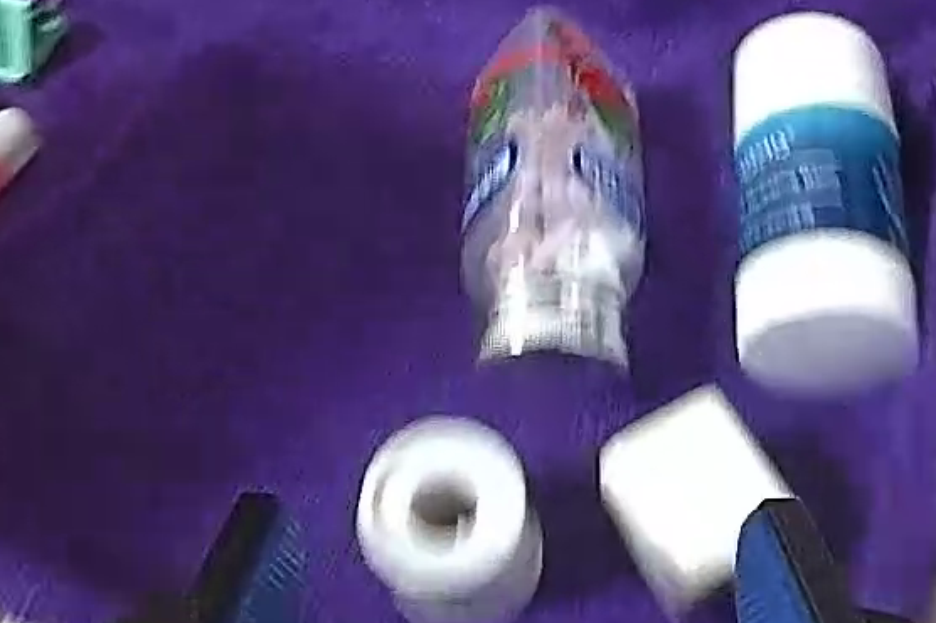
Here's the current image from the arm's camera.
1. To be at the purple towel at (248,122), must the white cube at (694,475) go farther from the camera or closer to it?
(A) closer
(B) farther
(B) farther
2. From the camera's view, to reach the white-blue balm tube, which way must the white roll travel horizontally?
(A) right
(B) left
(A) right
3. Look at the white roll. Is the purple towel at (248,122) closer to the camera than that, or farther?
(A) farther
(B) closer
(A) farther
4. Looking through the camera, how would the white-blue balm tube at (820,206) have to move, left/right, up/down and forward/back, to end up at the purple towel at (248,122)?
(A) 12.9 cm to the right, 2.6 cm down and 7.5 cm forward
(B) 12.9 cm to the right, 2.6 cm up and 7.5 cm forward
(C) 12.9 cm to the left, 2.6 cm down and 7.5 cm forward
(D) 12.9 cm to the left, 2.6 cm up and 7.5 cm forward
(D) 12.9 cm to the left, 2.6 cm up and 7.5 cm forward
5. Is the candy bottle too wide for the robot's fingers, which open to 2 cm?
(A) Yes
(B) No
(A) Yes
